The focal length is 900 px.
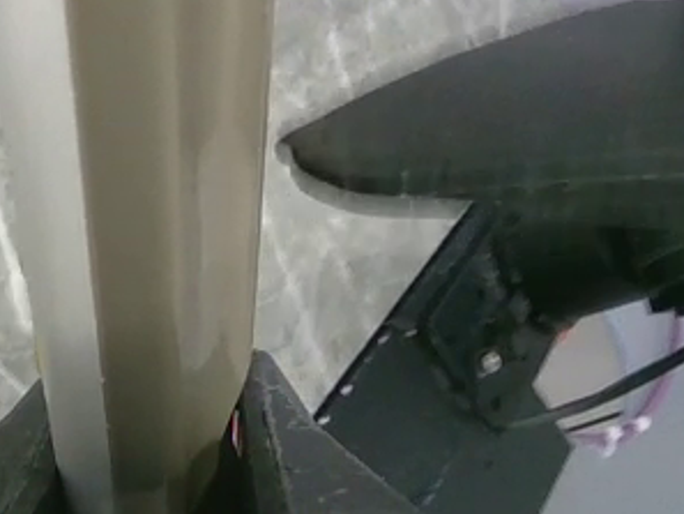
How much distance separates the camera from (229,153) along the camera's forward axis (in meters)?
0.08

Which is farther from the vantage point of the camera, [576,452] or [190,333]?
[576,452]

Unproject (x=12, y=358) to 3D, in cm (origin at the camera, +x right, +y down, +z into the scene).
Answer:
(-11.0, 3.4, 29.0)

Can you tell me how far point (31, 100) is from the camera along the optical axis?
63 millimetres

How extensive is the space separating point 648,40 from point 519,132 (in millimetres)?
27

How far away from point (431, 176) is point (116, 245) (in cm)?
3.0

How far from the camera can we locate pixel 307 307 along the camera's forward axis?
1.301ft

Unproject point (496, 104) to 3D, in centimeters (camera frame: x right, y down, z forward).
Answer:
(1.5, -1.5, 9.2)

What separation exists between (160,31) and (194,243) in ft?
0.07

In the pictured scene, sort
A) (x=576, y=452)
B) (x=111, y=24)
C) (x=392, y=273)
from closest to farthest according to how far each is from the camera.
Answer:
(x=111, y=24)
(x=392, y=273)
(x=576, y=452)

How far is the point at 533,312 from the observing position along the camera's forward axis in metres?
0.49

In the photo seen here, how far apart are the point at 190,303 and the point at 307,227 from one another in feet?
1.09

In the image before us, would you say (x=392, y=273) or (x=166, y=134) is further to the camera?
(x=392, y=273)

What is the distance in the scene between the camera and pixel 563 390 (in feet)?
1.67

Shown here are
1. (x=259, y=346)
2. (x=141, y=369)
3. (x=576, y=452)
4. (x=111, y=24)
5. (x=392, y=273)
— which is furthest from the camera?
(x=576, y=452)

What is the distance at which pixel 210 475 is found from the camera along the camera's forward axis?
0.346 feet

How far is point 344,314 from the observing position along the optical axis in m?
0.41

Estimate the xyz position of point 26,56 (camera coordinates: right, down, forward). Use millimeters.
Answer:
(-22, -14, 61)

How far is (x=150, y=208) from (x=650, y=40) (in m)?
0.06

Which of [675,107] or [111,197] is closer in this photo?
[111,197]

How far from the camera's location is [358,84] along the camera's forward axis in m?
0.48

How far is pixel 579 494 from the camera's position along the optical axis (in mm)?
491
